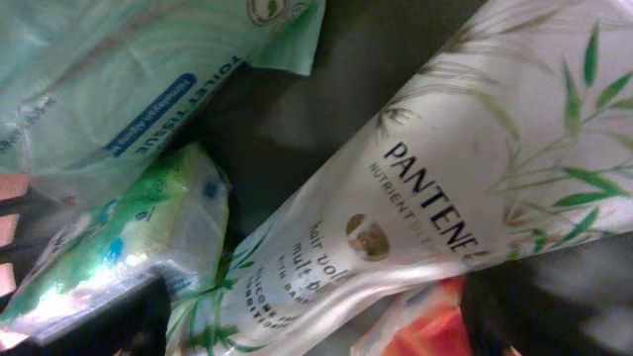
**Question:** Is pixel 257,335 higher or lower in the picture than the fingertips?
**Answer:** Lower

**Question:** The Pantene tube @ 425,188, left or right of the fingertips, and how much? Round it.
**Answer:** Right: 0.03 metres

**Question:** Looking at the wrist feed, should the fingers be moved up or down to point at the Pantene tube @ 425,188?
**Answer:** Up

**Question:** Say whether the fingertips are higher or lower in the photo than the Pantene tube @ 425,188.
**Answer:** Lower

